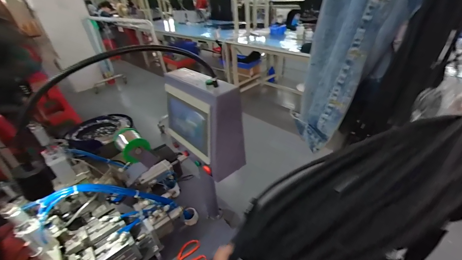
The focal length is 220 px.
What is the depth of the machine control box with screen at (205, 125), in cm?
55.5
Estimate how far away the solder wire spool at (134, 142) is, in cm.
60.0
